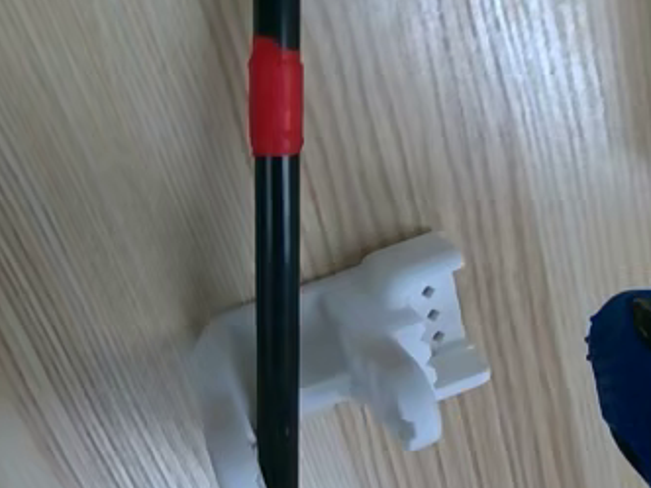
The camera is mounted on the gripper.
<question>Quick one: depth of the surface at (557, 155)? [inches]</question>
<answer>9.6 in from the camera.</answer>
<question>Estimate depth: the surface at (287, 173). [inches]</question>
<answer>I'd estimate 7.6 in.</answer>
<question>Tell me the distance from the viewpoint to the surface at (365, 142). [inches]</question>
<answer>I'd say 8.9 in.</answer>
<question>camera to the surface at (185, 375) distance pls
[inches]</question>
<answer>Estimated at 9.3 in.</answer>
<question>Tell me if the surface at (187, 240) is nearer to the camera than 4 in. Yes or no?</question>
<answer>No</answer>
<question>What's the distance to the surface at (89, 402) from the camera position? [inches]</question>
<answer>The surface at (89, 402) sits about 9.0 in away.</answer>
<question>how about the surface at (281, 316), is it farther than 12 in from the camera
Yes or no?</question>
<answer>No</answer>
